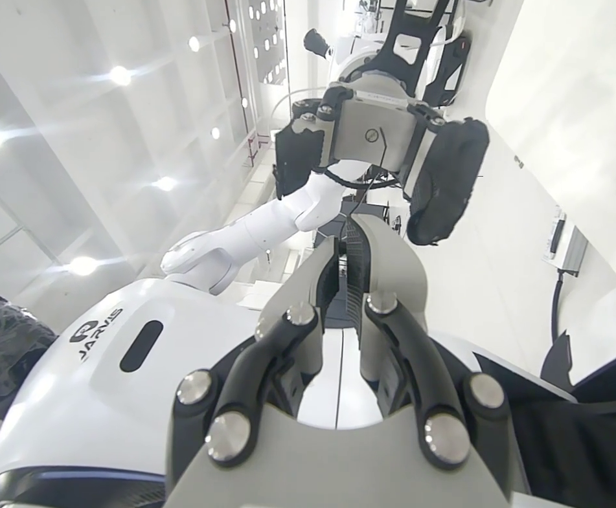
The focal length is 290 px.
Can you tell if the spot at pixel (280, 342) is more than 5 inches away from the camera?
No

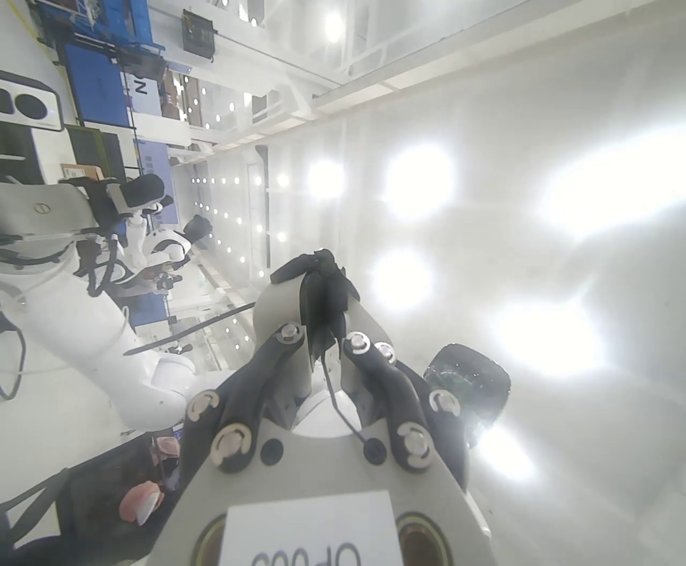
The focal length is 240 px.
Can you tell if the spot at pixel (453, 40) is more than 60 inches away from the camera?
Yes

